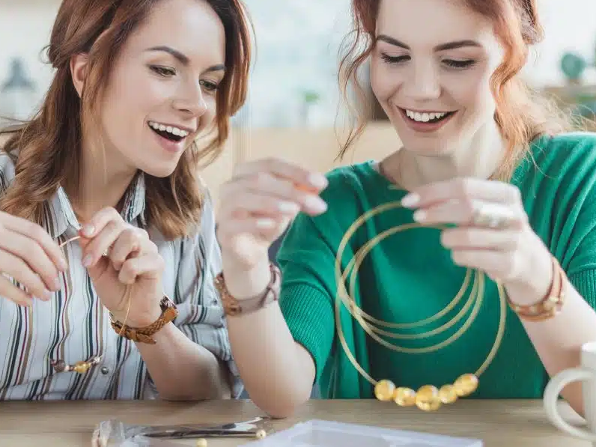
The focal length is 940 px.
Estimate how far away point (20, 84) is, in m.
3.076
